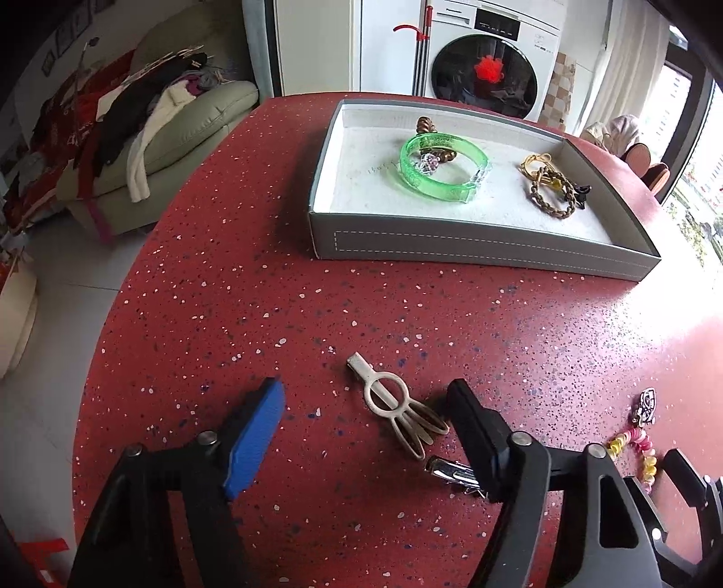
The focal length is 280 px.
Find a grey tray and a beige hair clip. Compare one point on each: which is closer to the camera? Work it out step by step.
Grey tray: pixel (452, 247), depth ≈ 14.7 cm
Beige hair clip: pixel (398, 407), depth ≈ 11.6 cm
Comparison: 11.6 < 14.7
Answer: beige hair clip
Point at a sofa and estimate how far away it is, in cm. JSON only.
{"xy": [181, 136], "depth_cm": 58.2}
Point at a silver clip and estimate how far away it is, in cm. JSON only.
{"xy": [452, 473], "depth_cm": 9.3}
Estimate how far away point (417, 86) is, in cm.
80.5
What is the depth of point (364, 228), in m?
0.137
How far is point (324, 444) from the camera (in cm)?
11.0
